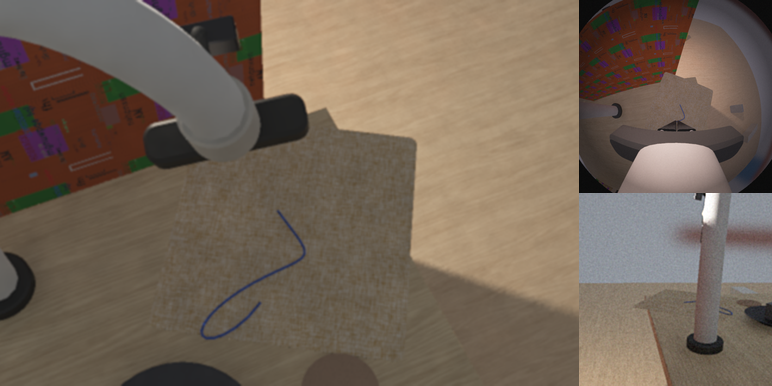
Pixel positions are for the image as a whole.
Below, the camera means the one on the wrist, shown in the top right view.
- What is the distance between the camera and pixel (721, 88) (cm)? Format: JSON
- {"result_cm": 142.0}
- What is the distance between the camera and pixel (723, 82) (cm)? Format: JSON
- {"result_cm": 146.4}
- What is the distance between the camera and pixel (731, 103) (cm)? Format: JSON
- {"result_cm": 139.5}
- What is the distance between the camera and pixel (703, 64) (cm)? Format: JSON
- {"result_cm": 146.5}
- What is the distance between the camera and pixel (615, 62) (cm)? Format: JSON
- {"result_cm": 40.8}
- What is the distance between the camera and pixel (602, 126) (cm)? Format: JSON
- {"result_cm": 27.7}
